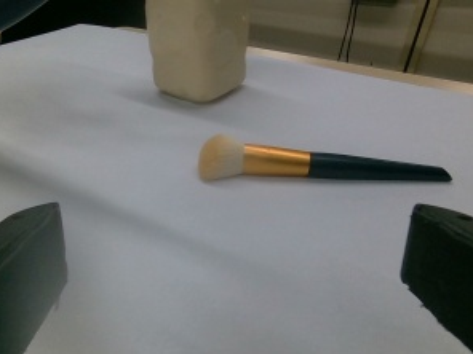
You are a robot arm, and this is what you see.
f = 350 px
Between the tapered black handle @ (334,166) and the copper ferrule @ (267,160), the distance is 4.6 cm.
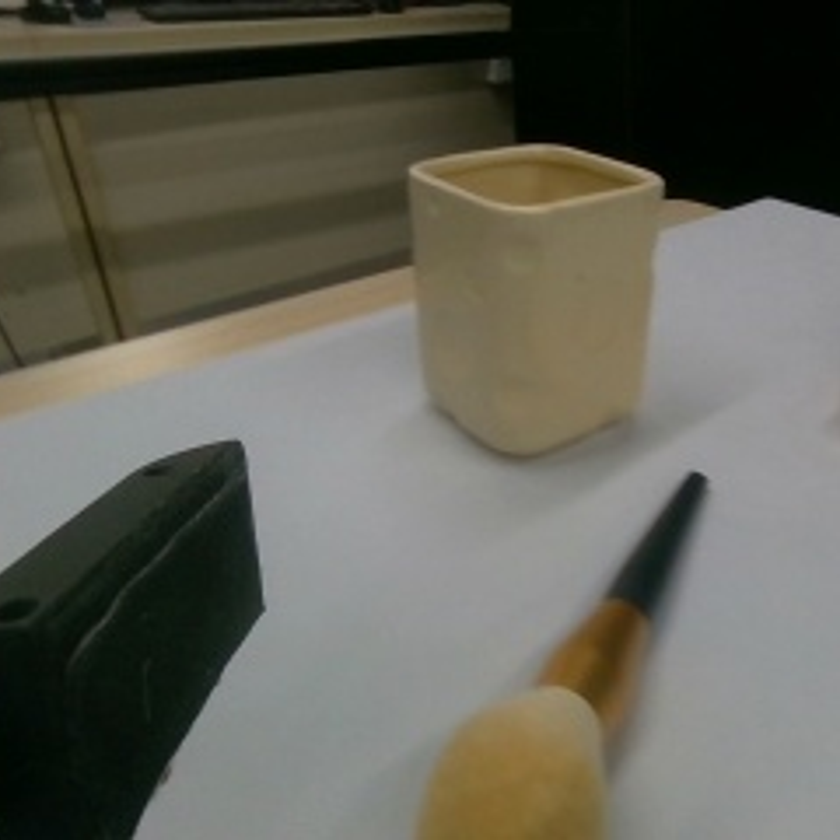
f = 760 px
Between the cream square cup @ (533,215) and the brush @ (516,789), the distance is 17.9 cm.
